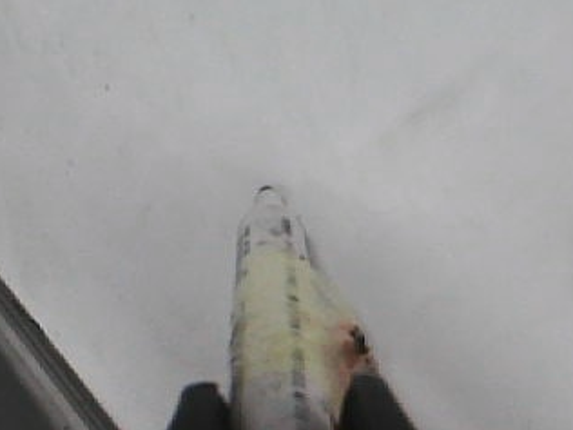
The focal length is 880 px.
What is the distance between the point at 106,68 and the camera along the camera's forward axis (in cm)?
24.2

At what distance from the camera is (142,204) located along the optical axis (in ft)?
0.80

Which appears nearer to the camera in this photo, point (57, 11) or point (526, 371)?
point (526, 371)

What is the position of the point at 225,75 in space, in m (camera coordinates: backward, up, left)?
(-0.219, 0.034, 0.015)

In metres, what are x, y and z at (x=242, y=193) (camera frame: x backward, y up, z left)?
(-0.221, 0.005, 0.011)

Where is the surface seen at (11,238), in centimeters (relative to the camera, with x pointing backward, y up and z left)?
(-28.0, -0.7, 8.6)

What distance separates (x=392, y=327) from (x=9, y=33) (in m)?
0.15

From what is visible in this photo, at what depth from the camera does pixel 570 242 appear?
0.17 meters

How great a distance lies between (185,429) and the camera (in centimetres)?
9.9

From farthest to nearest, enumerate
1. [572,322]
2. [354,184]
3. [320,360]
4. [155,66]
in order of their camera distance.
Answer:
[155,66] → [354,184] → [572,322] → [320,360]

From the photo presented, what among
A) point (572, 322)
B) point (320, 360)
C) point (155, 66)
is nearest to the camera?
point (320, 360)

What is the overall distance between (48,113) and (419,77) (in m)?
0.12

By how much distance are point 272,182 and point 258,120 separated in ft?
0.05

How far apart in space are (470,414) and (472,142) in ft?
0.19

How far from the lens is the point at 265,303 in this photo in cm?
14.6

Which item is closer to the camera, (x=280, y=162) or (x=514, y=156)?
(x=514, y=156)

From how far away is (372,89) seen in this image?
19.5cm

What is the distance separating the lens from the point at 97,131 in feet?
0.81

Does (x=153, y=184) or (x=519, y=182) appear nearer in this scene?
(x=519, y=182)

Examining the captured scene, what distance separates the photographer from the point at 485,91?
18.0 centimetres

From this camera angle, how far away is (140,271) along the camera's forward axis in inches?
9.74

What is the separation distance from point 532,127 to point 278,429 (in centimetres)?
9.3
